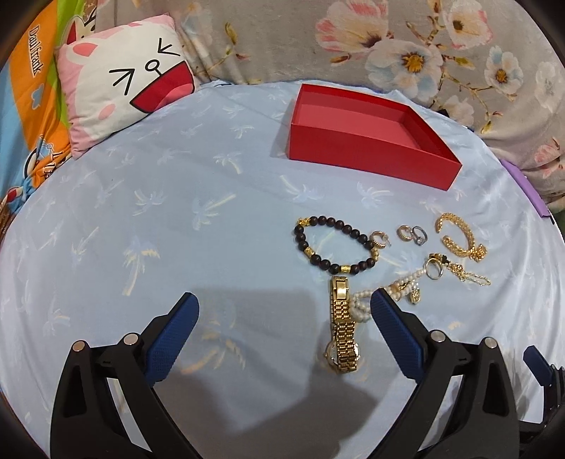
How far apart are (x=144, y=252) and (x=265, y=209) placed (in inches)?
4.62

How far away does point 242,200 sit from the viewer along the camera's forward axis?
8.12 inches

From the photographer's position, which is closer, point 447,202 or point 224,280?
point 224,280

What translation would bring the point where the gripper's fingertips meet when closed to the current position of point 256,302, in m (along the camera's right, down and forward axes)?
(-0.018, 0.015, 0.012)

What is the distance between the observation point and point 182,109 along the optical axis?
383 millimetres

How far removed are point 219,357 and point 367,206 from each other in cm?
19.1

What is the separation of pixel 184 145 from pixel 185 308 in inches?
10.41

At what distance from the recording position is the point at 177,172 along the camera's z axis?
9.24 inches

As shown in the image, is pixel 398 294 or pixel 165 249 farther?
pixel 165 249

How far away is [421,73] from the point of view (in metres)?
0.38

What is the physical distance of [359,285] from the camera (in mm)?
153

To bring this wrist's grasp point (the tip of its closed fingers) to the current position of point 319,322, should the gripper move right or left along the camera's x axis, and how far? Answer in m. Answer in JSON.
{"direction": "right", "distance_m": 0.025}

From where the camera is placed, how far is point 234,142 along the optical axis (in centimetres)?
28.6

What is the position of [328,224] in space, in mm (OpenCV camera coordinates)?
(41, -4, 189)

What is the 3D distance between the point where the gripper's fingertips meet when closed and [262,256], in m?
0.04

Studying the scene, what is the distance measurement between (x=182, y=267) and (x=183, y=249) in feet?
0.05

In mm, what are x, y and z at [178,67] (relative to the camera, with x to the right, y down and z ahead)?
(-253, -393, 372)

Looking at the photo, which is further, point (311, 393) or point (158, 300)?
point (158, 300)

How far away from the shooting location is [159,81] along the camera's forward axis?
34.8 cm

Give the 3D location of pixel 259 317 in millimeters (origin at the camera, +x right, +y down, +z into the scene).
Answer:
(-16, 59, 135)

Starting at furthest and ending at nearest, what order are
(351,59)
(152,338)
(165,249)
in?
(351,59) > (165,249) > (152,338)

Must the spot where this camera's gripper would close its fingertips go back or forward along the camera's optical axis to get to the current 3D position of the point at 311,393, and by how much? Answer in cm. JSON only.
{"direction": "back", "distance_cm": 2.8}

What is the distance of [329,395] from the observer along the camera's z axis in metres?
0.10

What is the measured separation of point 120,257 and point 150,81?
1.387 ft

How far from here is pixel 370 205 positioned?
0.700 feet

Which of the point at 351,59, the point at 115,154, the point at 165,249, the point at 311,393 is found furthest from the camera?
the point at 351,59
